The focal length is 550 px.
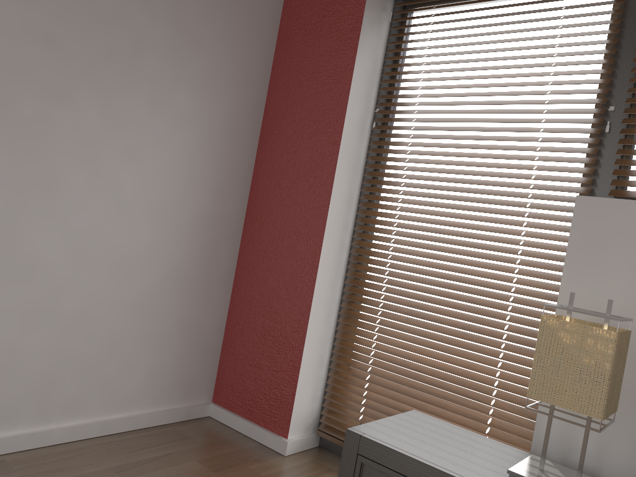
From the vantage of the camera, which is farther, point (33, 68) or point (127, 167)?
point (127, 167)

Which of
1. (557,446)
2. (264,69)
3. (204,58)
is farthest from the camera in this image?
(264,69)

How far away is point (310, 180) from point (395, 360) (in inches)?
33.7

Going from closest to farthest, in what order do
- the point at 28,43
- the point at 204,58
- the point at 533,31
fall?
the point at 28,43 < the point at 533,31 < the point at 204,58

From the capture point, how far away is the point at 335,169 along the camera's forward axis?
7.76ft

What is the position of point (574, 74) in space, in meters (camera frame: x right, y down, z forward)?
(0.91, -0.58, 1.96)

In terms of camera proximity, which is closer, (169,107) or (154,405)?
(169,107)

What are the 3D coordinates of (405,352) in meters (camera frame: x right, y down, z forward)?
(0.36, 0.47, 2.27)

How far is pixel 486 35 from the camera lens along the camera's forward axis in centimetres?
218

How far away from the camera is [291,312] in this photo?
2.42m

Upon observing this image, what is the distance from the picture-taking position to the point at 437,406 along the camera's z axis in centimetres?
214

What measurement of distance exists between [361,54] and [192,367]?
5.25 feet

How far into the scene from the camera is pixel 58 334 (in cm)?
203

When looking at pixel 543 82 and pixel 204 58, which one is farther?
pixel 204 58

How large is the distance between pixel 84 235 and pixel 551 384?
165cm

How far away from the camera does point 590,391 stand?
4.29ft

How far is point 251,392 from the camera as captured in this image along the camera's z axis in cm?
252

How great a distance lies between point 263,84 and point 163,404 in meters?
1.55

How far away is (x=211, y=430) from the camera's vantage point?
247 centimetres

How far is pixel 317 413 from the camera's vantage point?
251 centimetres

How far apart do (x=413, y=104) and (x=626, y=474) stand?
1557 mm

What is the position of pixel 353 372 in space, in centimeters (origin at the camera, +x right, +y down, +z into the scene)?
(15, 59, 240)

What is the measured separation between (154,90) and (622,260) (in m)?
1.77
